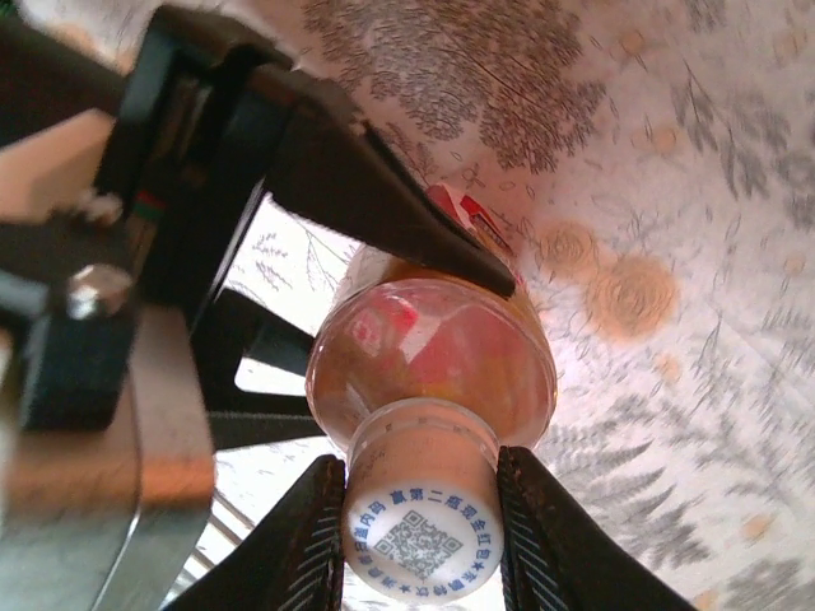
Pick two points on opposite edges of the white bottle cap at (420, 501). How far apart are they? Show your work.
Actual size ≈ 2.6 cm
Opposite edges: (345, 501), (498, 501)
Size in the image = 498 - 345 = 153 px
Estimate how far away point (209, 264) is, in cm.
10.2
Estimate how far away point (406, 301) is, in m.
0.12
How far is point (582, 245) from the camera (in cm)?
25.0
